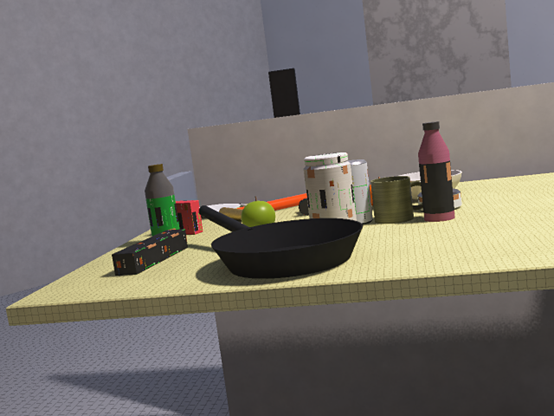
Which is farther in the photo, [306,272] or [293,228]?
[293,228]

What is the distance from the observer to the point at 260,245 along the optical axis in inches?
43.23

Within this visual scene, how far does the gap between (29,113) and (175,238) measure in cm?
353.7

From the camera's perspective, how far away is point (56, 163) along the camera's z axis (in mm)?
4457

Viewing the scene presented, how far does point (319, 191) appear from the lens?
1.153 m

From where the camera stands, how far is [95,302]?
92.9 cm

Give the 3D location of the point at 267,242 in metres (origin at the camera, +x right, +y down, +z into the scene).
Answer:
(-0.017, 0.059, 1.105)

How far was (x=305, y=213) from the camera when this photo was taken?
56.00 inches

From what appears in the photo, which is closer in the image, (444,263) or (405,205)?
(444,263)

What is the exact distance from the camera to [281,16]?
215.53 inches

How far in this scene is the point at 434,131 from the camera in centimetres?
116.4

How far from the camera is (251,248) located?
1.088 meters

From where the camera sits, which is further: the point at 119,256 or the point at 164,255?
the point at 164,255

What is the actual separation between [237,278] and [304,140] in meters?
0.949

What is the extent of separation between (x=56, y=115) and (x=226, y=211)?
332.5 centimetres

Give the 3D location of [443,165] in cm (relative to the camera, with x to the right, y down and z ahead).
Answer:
(30.1, -7.7, 115.9)

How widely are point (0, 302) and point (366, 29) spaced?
9.743ft
